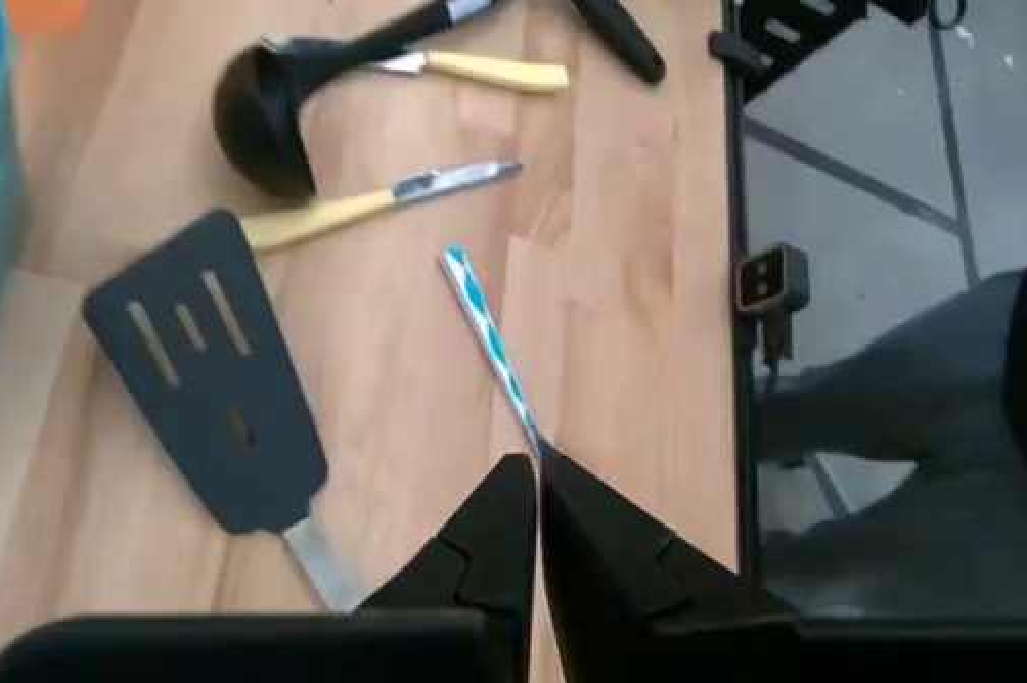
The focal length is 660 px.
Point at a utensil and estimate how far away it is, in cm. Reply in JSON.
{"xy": [179, 313], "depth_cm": 31.5}
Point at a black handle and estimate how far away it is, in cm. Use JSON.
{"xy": [624, 39], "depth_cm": 52.5}
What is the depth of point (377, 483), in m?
0.369
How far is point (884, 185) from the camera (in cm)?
215.3
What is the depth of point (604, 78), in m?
0.527
